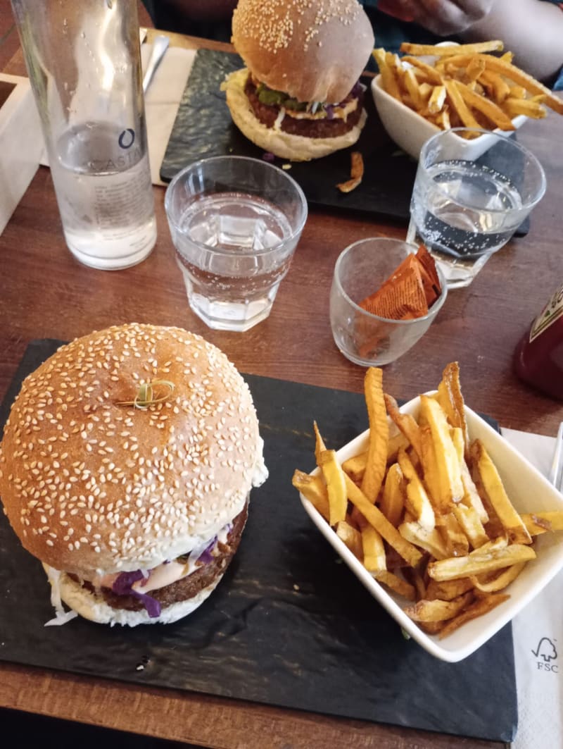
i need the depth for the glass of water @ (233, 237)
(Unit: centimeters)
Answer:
roughly 57.9 cm
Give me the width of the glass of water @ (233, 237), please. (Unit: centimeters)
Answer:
roughly 8.3 cm
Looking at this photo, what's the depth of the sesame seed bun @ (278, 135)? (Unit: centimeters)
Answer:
roughly 62.0 cm
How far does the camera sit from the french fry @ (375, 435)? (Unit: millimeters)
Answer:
roughly 448 mm
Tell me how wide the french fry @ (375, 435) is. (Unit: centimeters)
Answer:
roughly 0.9 cm
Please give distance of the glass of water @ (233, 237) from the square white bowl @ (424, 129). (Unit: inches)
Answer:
roughly 6.2 in
